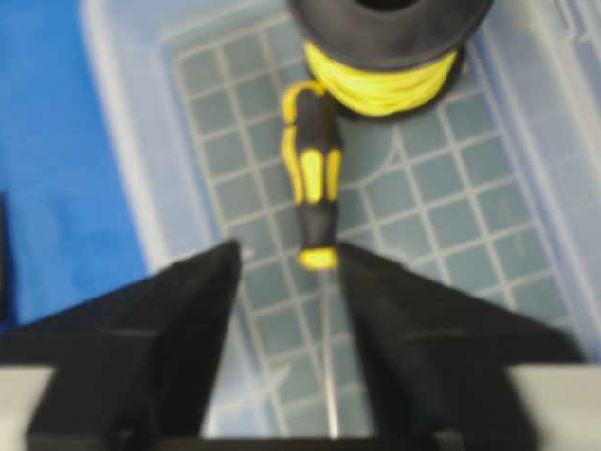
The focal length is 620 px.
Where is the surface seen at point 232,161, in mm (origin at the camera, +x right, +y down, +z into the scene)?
(-36, -34, 331)

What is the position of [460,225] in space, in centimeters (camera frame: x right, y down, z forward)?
(7.8, 0.0, 30.3)

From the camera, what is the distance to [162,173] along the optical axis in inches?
11.23

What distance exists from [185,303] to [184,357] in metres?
0.01

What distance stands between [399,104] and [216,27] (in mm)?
116

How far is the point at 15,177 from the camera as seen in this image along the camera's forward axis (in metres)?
0.36

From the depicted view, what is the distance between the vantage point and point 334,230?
0.30 meters

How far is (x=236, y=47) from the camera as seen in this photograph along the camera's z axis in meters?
0.34

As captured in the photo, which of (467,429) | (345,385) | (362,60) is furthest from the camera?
(345,385)

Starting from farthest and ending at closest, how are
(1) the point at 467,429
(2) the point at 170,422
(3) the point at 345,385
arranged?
1. (3) the point at 345,385
2. (2) the point at 170,422
3. (1) the point at 467,429

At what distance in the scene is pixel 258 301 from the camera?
0.32 meters

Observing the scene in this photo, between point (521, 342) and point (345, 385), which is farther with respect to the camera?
point (345, 385)

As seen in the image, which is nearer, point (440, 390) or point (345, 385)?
point (440, 390)

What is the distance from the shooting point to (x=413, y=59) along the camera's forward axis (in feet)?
0.74

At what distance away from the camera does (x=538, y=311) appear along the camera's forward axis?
0.29 m

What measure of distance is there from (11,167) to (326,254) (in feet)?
0.66

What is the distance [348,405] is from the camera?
308 mm

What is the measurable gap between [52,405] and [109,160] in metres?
0.29

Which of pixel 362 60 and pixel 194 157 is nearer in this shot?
pixel 362 60

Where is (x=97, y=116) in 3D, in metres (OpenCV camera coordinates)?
(-0.116, -0.062, 0.351)

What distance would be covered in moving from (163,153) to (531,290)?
0.19 metres

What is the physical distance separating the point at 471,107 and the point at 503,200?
0.05 meters

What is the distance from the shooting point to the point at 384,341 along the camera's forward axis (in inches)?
4.28
